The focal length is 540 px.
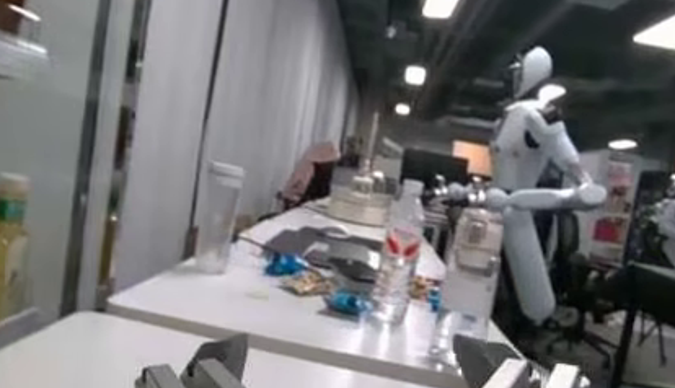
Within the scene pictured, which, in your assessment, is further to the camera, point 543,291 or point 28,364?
point 543,291

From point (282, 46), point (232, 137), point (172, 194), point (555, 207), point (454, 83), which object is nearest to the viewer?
point (555, 207)

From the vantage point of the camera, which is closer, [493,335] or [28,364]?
[28,364]

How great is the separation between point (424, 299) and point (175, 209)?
2.158 meters

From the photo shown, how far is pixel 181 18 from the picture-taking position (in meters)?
2.583

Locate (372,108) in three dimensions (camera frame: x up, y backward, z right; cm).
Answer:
(111.0, -711.8, 45.1)

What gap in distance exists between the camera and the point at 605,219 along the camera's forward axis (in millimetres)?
5180

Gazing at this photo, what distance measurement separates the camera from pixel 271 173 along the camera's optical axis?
496.4cm

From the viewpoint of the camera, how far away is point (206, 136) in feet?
10.475

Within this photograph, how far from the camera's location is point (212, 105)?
3.200m

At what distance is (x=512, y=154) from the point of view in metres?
2.253

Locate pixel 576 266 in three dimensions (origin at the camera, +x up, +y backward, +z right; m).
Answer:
(-0.502, -3.736, 1.645)

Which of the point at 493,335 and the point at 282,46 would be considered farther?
the point at 282,46

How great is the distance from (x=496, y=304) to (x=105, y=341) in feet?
7.546

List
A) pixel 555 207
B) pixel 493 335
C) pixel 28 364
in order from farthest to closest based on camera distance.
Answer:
1. pixel 555 207
2. pixel 493 335
3. pixel 28 364

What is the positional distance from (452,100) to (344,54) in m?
1.557

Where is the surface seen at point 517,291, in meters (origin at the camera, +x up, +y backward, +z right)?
(-0.412, -2.286, 0.762)

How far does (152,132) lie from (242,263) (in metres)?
1.605

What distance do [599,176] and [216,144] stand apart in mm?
3675

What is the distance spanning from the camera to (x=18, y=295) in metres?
0.717

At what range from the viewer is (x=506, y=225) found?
2246 mm

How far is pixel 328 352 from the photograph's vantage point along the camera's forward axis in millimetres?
670
